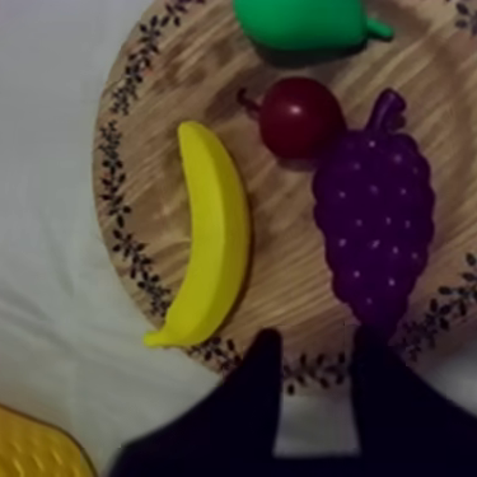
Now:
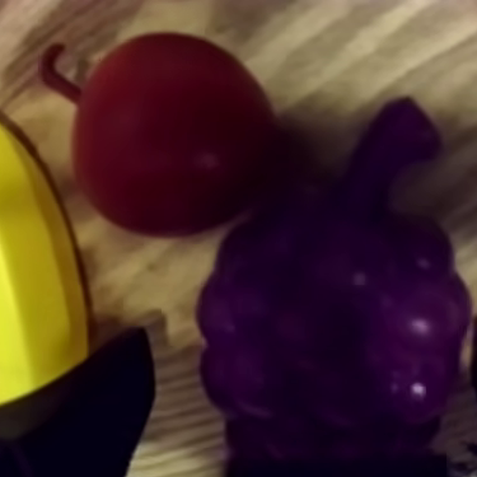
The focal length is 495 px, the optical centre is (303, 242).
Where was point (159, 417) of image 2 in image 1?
[288, 290]
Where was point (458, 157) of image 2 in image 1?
[427, 121]
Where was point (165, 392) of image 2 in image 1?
[293, 269]
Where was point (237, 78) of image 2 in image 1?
[324, 88]
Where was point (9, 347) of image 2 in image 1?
[214, 223]
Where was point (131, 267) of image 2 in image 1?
[277, 197]
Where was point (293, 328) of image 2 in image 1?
[351, 168]
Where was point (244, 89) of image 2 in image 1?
[327, 92]
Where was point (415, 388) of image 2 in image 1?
[405, 190]
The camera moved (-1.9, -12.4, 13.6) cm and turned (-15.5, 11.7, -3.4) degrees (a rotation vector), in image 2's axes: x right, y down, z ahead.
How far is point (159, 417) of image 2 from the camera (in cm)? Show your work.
Match in image 1: (288, 290)
Lens distortion: too large to triangulate
Estimated depth ≈ 17.2 cm
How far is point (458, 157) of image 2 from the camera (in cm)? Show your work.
Match in image 1: (427, 121)
Lens distortion: too large to triangulate
Estimated depth ≈ 13.5 cm
